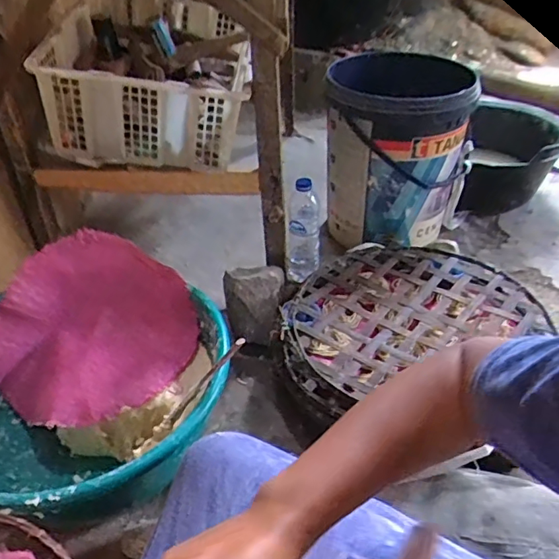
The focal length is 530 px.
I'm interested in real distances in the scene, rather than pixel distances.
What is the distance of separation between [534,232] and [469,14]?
4.229 feet

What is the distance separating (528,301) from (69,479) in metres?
0.773

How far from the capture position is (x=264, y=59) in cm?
87.8

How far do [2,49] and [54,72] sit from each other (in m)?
0.105

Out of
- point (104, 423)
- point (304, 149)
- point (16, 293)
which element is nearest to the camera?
point (104, 423)

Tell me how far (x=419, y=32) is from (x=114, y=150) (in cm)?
163.5

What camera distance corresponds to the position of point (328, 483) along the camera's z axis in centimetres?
37.6

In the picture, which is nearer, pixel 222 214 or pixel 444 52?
pixel 222 214

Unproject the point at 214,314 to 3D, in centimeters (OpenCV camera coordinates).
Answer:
(-10.0, 5.4, 81.5)

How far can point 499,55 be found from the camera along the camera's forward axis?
90.72 inches

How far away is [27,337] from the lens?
0.879 meters

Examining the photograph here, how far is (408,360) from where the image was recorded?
31.85 inches

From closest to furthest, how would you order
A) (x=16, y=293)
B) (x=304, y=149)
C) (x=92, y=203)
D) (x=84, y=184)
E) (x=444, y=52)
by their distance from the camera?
(x=16, y=293) → (x=84, y=184) → (x=92, y=203) → (x=304, y=149) → (x=444, y=52)

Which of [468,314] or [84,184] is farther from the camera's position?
[84,184]

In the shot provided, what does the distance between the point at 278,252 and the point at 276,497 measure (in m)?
0.753

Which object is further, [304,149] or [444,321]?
[304,149]

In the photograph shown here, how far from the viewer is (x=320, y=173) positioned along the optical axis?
1.520 m

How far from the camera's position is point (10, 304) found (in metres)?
0.855

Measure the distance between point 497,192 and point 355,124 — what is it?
46.1 centimetres

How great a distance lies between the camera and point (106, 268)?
35.19 inches

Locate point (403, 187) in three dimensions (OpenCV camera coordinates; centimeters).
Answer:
(25.4, -18.8, 108.2)

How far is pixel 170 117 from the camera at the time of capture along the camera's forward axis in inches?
34.93

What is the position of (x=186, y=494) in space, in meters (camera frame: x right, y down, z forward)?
(-0.098, 0.226, 0.555)
